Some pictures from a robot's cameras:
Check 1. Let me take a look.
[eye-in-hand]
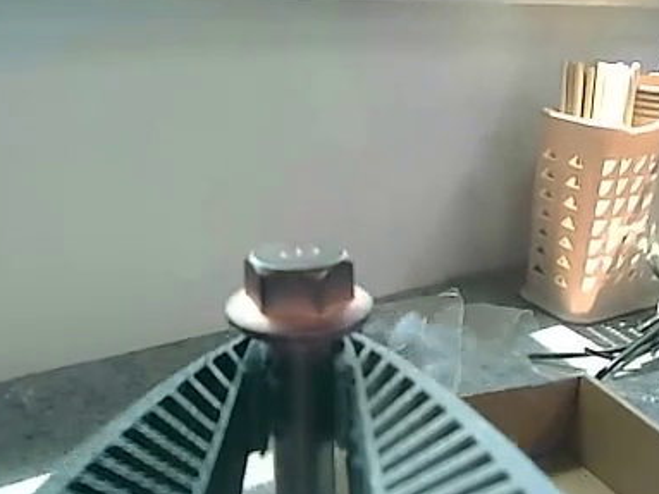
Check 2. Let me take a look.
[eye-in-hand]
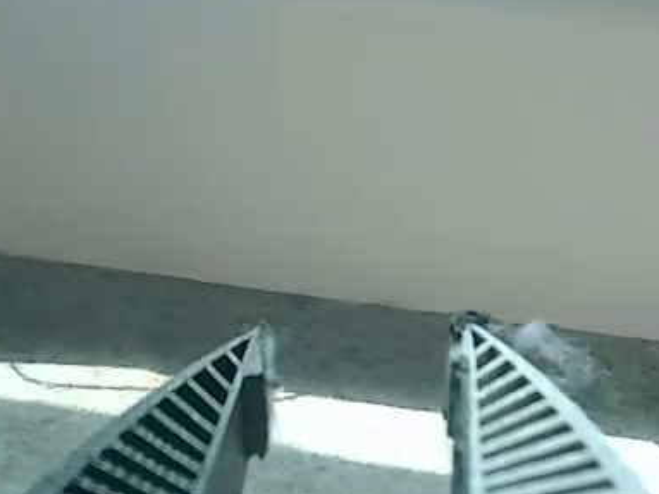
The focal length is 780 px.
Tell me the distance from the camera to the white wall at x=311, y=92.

18.7 inches

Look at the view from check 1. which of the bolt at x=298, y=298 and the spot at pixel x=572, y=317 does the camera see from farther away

the spot at pixel x=572, y=317

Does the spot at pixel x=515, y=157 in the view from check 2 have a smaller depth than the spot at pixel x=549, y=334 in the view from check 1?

yes

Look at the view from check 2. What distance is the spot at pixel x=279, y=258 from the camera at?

20.5 inches

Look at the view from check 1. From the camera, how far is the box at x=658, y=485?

15.6 inches

